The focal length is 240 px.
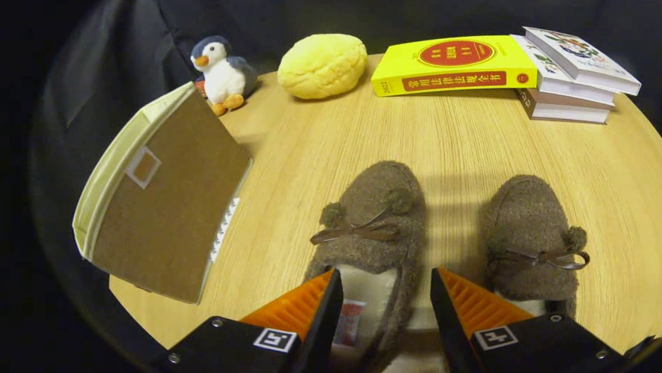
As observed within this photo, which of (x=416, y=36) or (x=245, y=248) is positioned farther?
(x=416, y=36)

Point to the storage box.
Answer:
[159, 195]

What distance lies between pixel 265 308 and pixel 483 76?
0.40m

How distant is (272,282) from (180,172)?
0.18 m

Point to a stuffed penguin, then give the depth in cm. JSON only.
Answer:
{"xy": [223, 74], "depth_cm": 49.4}

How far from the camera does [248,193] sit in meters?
0.35

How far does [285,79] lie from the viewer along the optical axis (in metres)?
0.39

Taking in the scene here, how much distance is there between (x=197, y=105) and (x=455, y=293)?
0.34 meters

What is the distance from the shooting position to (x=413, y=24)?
1.483 feet

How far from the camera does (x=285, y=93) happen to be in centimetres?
50.7

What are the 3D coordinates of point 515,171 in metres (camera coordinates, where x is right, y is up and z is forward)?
(0.206, 0.017, 0.222)

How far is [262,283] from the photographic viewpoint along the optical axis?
252 millimetres

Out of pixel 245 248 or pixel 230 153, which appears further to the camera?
pixel 230 153

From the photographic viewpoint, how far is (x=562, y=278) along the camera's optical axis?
0.291 ft

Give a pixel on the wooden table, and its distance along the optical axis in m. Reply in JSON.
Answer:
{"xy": [320, 143], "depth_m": 0.362}

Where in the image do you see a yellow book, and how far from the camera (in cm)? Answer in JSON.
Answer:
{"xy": [453, 65], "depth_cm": 30.0}

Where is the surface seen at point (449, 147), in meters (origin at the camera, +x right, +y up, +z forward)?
(0.146, 0.056, 0.277)

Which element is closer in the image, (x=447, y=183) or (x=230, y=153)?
(x=447, y=183)

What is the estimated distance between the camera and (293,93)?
41.9cm

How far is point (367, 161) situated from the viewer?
1.012 ft

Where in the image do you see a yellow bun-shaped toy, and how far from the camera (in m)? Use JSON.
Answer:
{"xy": [322, 66], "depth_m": 0.363}

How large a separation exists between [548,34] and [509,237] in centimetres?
51.6
